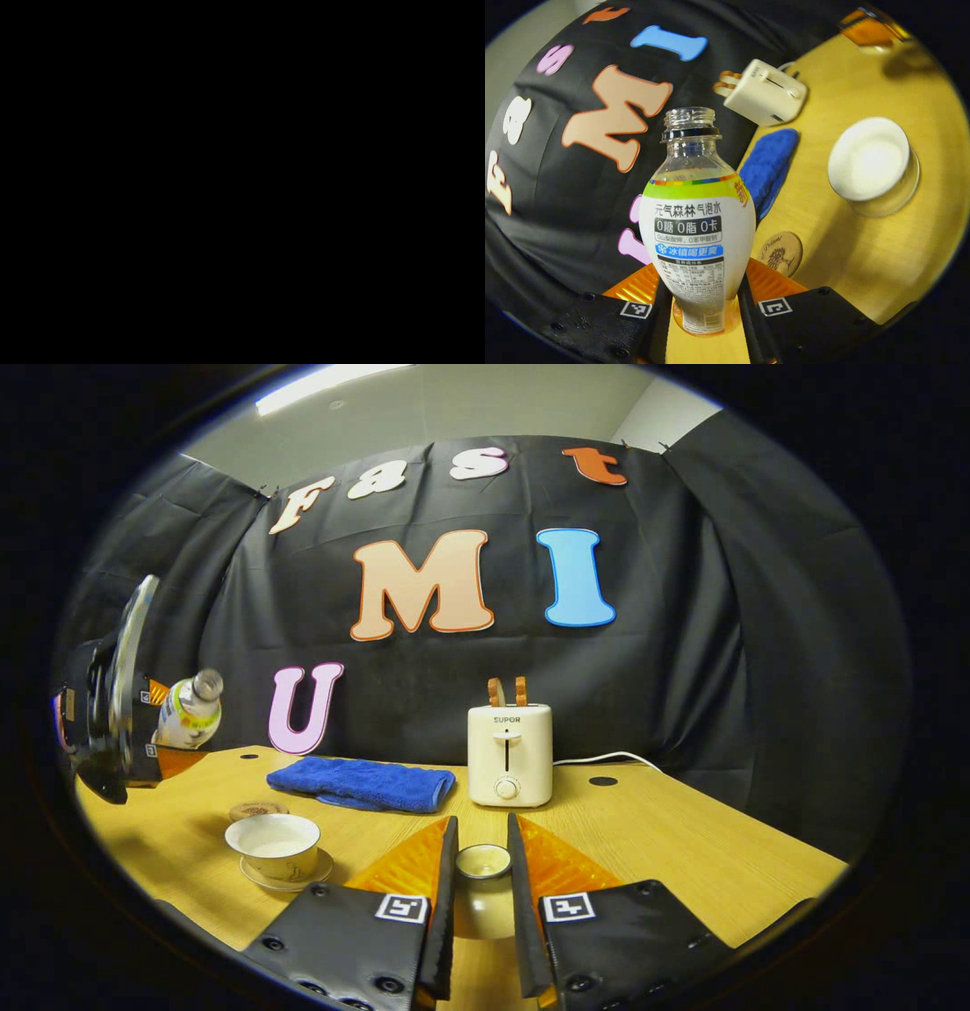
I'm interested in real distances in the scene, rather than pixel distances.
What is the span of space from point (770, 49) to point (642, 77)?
1.625ft

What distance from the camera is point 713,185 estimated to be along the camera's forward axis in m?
0.07

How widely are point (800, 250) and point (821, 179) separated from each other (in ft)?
0.36

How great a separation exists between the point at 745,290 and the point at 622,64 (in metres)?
0.75

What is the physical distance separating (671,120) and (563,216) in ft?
2.25

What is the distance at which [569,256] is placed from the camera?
17.55 inches

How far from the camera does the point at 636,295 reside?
7.2cm

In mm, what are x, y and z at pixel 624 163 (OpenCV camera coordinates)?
(-307, -64, 484)

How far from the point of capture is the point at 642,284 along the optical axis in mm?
84

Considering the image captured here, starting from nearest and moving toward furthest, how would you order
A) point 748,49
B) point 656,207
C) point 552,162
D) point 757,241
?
point 656,207, point 757,241, point 552,162, point 748,49

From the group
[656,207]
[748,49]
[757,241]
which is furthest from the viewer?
[748,49]

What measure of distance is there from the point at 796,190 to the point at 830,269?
15.7 centimetres

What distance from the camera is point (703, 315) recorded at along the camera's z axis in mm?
94

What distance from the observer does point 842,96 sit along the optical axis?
0.24m

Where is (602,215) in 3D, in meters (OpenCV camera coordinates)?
(-0.413, 0.134, 0.501)

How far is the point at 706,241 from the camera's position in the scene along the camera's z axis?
69 mm

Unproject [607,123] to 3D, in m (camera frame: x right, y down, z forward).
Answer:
(-0.361, -0.206, 0.443)

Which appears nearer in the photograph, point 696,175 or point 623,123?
point 696,175

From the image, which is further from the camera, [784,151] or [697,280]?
[784,151]

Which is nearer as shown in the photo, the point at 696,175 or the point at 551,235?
the point at 696,175

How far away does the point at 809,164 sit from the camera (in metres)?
0.27

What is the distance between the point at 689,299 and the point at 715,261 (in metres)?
0.04

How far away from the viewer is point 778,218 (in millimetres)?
282
